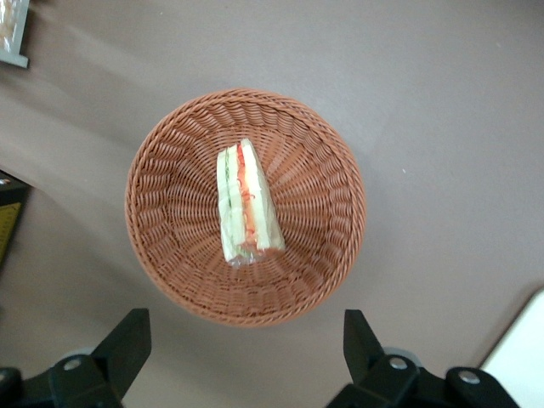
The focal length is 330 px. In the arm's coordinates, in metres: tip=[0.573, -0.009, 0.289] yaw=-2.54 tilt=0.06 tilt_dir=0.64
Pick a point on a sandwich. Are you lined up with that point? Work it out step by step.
Sandwich: pixel (252, 237)
Spot straight below the gripper: (273, 228)
Offset right in the image: about -0.020 m
Offset up in the image: about -0.004 m
Image right, in the arm's axes = (cos(yaw), sin(yaw)) = (cos(-2.54), sin(-2.54)) = (-0.824, -0.566)
Image up, in the arm's axes = (-sin(yaw), cos(yaw)) = (0.566, -0.824)
Move = offset right * image right + offset up * image up = -0.020 * (-0.824, -0.566) + (-0.004) * (0.566, -0.824) = (0.014, 0.015) m
New position = tip + move = (0.573, -0.009) + (0.014, 0.015) = (0.587, 0.006) m
Length of the move = sqrt(0.014^2 + 0.015^2) = 0.021 m
Lined up (within 0.02 m)? 0.021 >= 0.02, so no
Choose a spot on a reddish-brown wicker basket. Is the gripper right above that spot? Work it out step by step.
Reddish-brown wicker basket: pixel (308, 163)
Spot straight below the gripper: (273, 228)
Offset right in the image: about 0.041 m
Offset up in the image: about 0.064 m
Image right, in the arm's axes = (cos(yaw), sin(yaw)) = (cos(-2.54), sin(-2.54)) = (-0.824, -0.566)
Image up, in the arm's axes = (-sin(yaw), cos(yaw)) = (0.566, -0.824)
Move = offset right * image right + offset up * image up = 0.041 * (-0.824, -0.566) + 0.064 * (0.566, -0.824) = (0.002, -0.076) m
New position = tip + move = (0.573, -0.009) + (0.002, -0.076) = (0.575, -0.085) m
Length of the move = sqrt(0.002^2 + (-0.076)^2) = 0.076 m
Lined up (within 0.02 m)? 0.076 >= 0.02, so no
